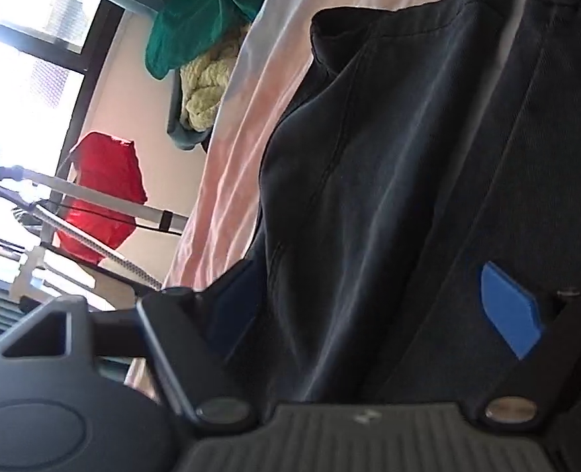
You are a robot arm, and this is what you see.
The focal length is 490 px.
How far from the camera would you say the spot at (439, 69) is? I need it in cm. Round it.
Approximately 28 cm.
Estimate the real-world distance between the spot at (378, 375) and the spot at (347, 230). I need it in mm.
Approximately 118 mm.
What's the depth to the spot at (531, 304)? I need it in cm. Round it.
Approximately 9 cm.
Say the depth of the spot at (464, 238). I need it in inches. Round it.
Approximately 10 in.
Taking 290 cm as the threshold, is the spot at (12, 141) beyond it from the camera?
No.
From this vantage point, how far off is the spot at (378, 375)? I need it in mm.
Approximately 283 mm.
